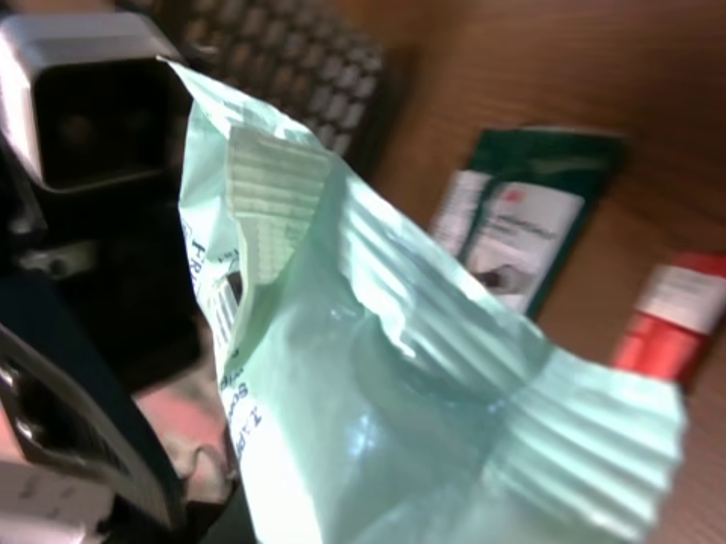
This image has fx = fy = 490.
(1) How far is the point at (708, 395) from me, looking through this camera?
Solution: 8.3 inches
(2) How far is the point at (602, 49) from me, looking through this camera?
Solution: 12.9 inches
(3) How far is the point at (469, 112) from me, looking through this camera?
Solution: 17.3 inches
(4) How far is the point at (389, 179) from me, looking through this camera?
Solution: 20.9 inches
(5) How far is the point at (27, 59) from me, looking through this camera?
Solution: 4.4 inches
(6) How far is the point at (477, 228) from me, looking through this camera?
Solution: 13.8 inches
